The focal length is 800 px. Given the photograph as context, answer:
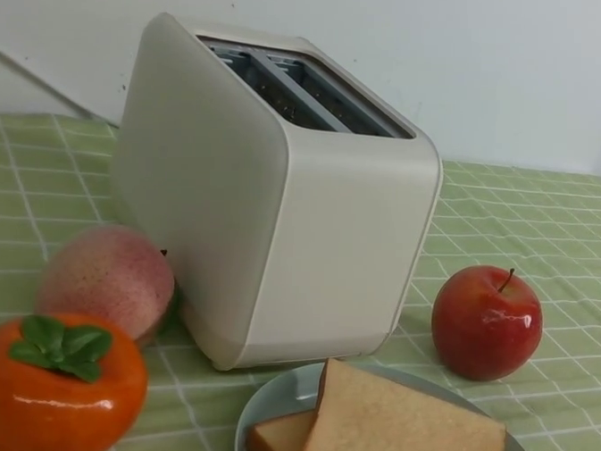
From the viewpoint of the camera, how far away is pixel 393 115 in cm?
51.2

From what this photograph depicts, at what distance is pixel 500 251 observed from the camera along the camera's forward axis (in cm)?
79.9

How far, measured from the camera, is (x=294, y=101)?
50.8 cm

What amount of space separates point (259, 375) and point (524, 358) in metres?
0.192

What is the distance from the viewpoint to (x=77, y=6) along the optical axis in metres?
0.745

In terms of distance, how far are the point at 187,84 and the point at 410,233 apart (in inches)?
6.48

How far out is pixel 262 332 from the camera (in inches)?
18.44

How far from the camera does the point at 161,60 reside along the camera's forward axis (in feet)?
1.773

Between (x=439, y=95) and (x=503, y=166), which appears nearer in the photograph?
(x=439, y=95)

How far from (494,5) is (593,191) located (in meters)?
0.307

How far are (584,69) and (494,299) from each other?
585mm

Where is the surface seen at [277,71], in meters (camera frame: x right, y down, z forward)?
(-0.015, -0.101, 0.538)

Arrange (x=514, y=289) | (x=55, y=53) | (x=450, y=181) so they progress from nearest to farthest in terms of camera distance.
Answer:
(x=514, y=289)
(x=55, y=53)
(x=450, y=181)

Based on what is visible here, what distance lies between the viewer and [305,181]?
0.434m

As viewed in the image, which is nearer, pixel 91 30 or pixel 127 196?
pixel 127 196

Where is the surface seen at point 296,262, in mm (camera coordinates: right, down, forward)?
(-2, 21, 456)

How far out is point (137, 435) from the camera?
43.5cm

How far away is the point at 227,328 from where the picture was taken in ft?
1.521

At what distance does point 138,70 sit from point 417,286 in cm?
28.4

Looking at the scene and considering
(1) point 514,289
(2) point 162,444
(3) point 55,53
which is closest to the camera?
(2) point 162,444

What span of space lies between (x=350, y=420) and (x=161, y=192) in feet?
0.646

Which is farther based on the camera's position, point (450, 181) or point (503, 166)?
point (503, 166)

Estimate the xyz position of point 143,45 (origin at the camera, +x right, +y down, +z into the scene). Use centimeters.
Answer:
(-10.6, -12.3, 57.0)
